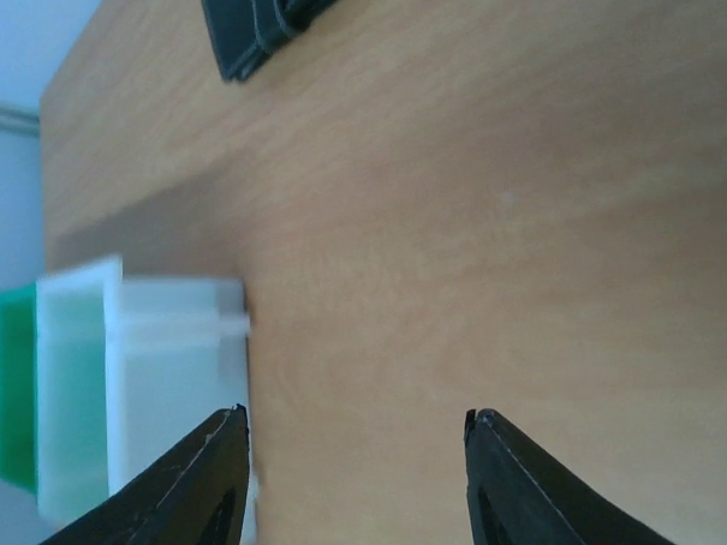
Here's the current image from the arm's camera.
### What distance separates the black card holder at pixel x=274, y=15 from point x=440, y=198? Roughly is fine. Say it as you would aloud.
thirteen centimetres

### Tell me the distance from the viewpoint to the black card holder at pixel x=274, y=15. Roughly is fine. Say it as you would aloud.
twenty-three centimetres

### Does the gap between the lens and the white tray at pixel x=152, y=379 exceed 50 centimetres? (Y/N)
N

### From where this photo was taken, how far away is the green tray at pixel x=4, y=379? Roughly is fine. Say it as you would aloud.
thirty-six centimetres

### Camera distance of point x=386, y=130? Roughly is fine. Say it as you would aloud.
twenty-one centimetres

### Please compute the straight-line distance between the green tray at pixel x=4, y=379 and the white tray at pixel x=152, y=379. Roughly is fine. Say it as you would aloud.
twenty-three centimetres

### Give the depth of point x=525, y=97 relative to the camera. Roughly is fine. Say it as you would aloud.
sixteen centimetres

